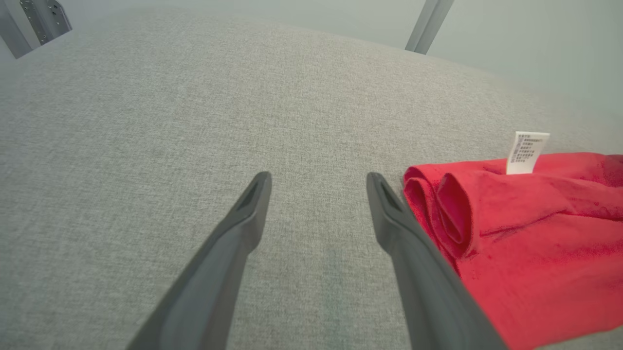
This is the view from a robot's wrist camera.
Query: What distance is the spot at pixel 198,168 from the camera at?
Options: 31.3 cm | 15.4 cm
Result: 15.4 cm
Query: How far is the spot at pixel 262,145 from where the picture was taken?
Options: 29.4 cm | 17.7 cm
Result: 17.7 cm
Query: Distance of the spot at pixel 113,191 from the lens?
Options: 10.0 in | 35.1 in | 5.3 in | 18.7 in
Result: 5.3 in
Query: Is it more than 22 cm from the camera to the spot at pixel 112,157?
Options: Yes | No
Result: No
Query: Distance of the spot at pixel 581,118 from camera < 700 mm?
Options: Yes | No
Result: Yes
